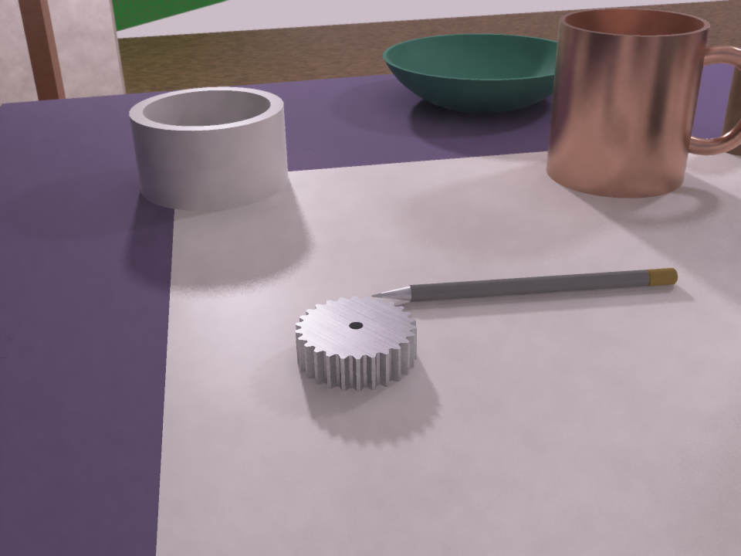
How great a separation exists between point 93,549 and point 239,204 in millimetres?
265

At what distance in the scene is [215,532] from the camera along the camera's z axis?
259mm

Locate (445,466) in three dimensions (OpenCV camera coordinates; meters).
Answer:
(0.026, 0.064, 0.285)

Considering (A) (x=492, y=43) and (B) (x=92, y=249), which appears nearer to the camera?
(B) (x=92, y=249)

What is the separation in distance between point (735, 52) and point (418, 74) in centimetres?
22.2

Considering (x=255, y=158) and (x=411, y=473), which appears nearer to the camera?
(x=411, y=473)

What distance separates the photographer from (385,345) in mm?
325

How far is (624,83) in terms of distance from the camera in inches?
18.16

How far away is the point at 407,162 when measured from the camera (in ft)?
1.81

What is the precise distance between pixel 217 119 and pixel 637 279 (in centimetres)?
29.2

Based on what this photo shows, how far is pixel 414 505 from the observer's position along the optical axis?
0.27 m

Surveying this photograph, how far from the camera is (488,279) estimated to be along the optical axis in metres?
0.39

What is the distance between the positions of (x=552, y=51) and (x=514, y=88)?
0.398ft

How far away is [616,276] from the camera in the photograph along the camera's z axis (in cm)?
38.9

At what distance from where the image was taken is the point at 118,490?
27.7 centimetres

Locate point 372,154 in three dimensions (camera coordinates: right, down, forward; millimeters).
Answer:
(1, -84, 567)

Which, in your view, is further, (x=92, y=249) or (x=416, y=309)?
(x=92, y=249)
